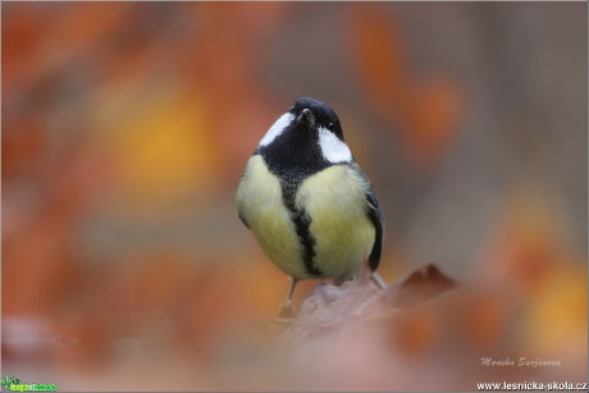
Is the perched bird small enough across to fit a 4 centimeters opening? No
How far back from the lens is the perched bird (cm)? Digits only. 45.5
